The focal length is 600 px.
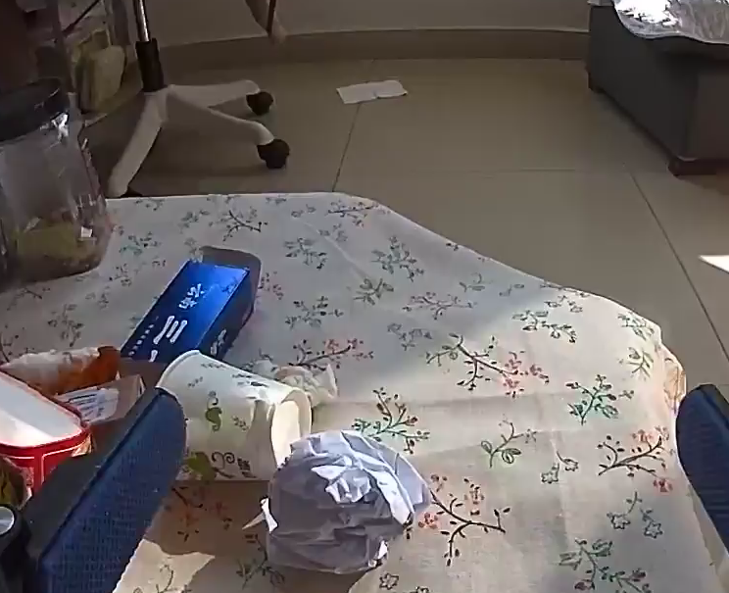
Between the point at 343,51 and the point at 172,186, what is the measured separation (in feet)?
2.721

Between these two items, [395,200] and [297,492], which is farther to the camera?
[395,200]

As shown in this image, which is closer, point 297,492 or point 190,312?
point 297,492

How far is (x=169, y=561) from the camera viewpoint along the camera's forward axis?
0.300 metres

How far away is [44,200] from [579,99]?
130.0 cm

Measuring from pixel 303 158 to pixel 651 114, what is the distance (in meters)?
0.746

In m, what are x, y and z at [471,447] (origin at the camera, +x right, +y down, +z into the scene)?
(0.059, 0.086, 0.333)

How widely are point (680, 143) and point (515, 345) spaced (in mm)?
887

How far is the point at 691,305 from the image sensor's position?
30.89 inches

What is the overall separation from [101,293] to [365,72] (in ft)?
4.393

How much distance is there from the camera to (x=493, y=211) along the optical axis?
1.027 m

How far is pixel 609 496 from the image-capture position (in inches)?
11.41

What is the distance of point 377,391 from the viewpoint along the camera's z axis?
0.377 meters

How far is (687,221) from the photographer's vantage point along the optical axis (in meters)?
0.948

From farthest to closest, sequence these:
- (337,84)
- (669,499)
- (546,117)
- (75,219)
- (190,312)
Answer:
1. (337,84)
2. (546,117)
3. (75,219)
4. (190,312)
5. (669,499)

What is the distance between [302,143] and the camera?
4.274ft

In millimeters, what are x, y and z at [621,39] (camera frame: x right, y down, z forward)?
(572, -571, 1182)

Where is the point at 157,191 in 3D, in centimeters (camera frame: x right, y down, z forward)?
(-42.8, -20.4, 117.8)

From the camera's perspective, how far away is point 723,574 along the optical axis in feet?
0.838

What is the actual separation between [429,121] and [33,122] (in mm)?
1035

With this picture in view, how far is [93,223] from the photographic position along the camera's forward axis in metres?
0.530

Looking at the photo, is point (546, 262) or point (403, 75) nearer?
point (546, 262)

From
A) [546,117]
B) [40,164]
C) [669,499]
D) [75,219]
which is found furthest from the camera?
[546,117]
